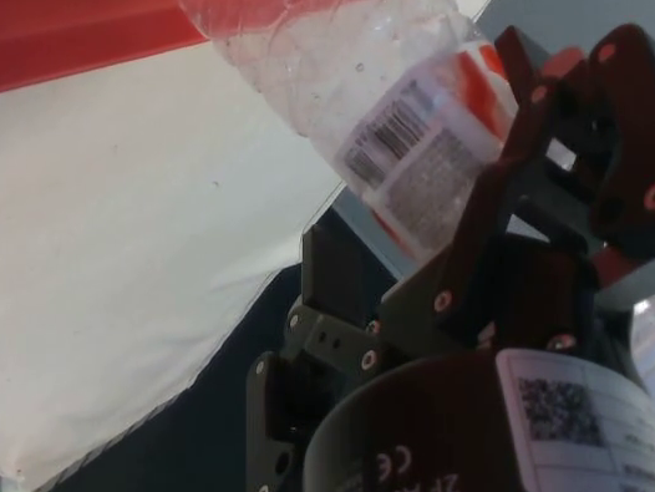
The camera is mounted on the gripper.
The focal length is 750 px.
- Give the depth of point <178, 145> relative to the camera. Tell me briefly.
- From the lens, point <178, 145> is about 44 centimetres away.
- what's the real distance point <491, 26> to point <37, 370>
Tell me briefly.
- Measured in 3D, the distance from point <491, 26> to point <37, 370> is 93 centimetres.
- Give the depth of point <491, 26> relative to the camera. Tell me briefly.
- Seen from the camera, point <491, 26> lies at a depth of 123 centimetres.
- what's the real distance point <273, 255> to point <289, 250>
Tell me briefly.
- Point <289, 250> lies at a distance from point <273, 255> of about 4 centimetres.
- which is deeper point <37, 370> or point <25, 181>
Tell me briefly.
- Of point <37, 370> and point <25, 181>, the camera is farther from point <37, 370>.
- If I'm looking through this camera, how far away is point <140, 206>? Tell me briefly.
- In this image, the depth of point <140, 206> is roughly 47 centimetres.
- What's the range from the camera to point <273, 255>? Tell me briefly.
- Point <273, 255> lies at roughly 83 centimetres from the camera.
